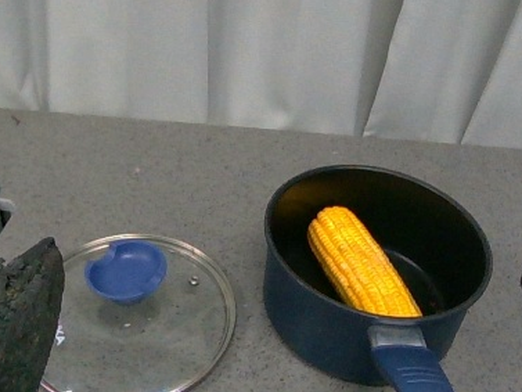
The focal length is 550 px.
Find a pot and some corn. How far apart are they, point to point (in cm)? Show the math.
Pot: at (434, 240), depth ≈ 47.0 cm
Corn: at (356, 263), depth ≈ 42.6 cm
Offset in the image plane ≈ 7.7 cm
Depth offset = 47.0 − 42.6 = 4.4 cm
Total distance = √(offset in the image plane² + depth offset²) = √(7.7² + 4.4²) = 8.9 cm
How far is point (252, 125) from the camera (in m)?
0.712
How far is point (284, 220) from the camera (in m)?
0.469
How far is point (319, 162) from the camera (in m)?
0.651
